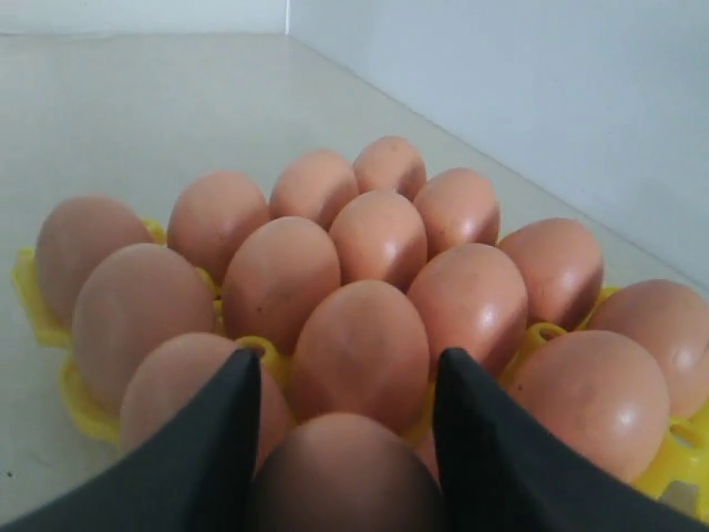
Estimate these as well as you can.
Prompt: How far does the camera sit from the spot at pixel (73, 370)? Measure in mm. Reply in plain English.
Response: Seen from the camera, the spot at pixel (73, 370) lies at a depth of 179 mm.

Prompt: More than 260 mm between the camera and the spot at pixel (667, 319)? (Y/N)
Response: N

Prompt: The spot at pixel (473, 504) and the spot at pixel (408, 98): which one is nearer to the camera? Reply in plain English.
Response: Of the spot at pixel (473, 504) and the spot at pixel (408, 98), the one in front from the camera's view is the spot at pixel (473, 504).

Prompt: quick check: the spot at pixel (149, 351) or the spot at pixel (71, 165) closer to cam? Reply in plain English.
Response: Checking the spot at pixel (149, 351) against the spot at pixel (71, 165), the one with less depth is the spot at pixel (149, 351).

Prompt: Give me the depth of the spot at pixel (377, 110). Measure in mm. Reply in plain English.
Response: In camera coordinates, the spot at pixel (377, 110) has a depth of 535 mm.

